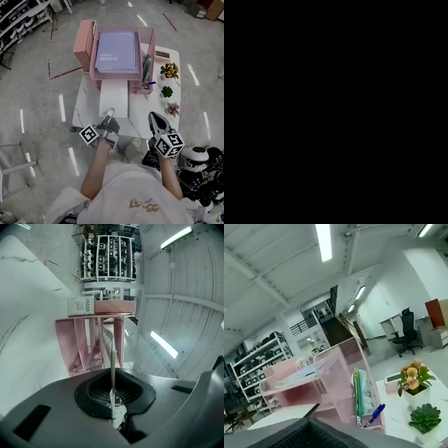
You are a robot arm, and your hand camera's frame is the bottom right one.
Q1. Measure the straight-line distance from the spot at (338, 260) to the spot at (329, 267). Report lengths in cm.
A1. 29 cm

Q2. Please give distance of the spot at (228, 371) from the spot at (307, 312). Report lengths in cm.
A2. 450 cm

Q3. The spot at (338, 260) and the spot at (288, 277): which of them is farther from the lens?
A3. the spot at (338, 260)

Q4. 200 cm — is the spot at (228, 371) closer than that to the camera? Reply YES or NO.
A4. NO

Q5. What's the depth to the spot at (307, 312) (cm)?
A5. 514 cm

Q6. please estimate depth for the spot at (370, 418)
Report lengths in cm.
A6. 27 cm

